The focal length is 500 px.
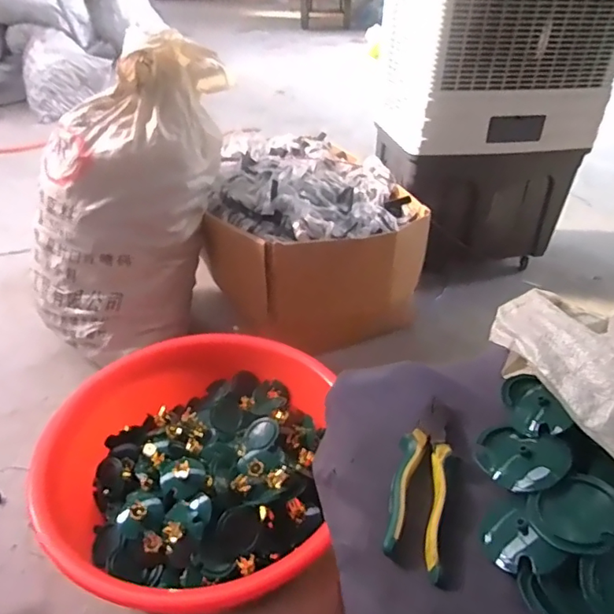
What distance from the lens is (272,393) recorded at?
1.09m

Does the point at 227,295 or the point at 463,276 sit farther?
the point at 463,276

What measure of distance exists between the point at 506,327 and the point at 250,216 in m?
0.83

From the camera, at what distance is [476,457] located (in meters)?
0.51

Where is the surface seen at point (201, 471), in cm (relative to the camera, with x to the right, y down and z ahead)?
(-18.7, 29.2, 89.2)

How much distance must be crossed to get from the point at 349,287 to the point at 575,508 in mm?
835

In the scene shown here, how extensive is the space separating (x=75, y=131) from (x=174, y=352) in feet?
1.68

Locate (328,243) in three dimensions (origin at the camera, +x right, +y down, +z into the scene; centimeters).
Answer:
(4.9, -14.3, 113.6)

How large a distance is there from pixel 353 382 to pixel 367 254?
0.62 meters

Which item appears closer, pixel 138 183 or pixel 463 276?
pixel 138 183

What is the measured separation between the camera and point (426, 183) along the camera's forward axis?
1.47 metres

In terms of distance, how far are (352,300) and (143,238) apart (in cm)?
51.0

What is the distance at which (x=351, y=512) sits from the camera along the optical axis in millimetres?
495

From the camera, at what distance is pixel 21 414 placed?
1187 mm

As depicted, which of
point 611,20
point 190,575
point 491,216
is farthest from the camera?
point 491,216

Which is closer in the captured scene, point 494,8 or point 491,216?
point 494,8

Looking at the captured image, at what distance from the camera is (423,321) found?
158.3 cm

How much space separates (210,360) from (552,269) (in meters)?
1.21

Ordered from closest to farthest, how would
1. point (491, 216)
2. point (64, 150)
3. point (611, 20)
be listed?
point (64, 150)
point (611, 20)
point (491, 216)

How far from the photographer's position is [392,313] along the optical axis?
132.7cm

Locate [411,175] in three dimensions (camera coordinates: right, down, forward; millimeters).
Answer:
(294, -370, 1423)

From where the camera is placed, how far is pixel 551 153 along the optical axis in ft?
4.66

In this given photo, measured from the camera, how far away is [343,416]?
565 millimetres
